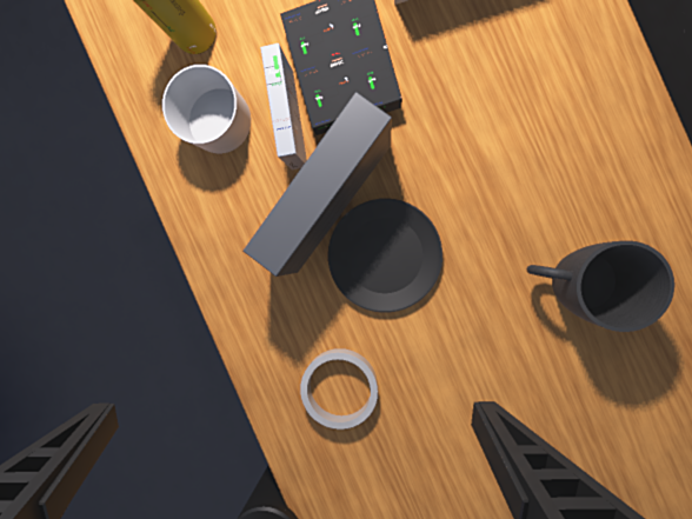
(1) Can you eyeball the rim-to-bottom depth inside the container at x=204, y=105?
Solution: 63 mm
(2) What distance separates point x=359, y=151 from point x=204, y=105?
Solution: 245 mm
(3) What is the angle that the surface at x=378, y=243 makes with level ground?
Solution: 0°
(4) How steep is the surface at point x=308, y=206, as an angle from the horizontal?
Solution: 0°
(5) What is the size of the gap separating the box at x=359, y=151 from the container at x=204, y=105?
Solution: 105 mm
